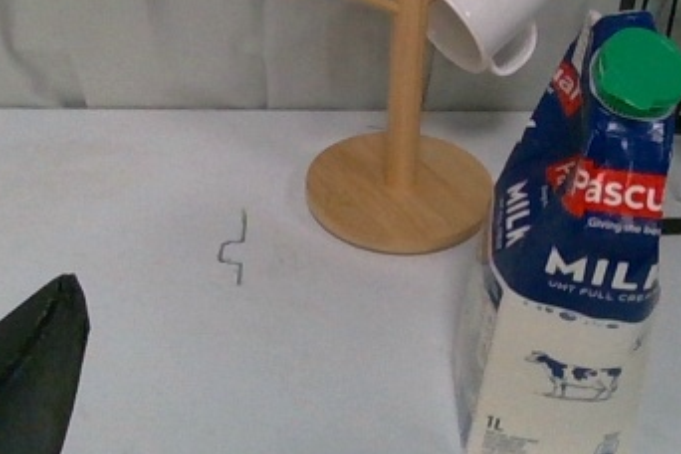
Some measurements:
Q1. Which way should the green cap near (640, 66) slide to reach the nearer side edge of the photo, left or right?
A1. Right

Q2. Is the green cap near (640, 66)'s pixel x-coordinate less than half the image width?
A2. No

